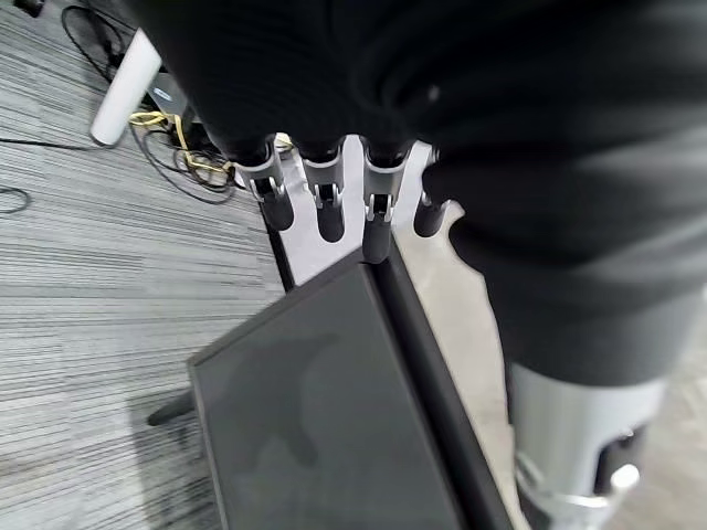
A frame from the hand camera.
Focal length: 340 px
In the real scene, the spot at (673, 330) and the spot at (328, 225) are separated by 12.6 cm, point to point.
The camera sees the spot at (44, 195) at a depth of 62.1 cm.
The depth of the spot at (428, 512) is 28.6 cm.
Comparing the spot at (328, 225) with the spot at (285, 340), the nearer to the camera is the spot at (328, 225).
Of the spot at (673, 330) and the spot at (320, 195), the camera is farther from the spot at (320, 195).
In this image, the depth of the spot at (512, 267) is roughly 6.8 cm.
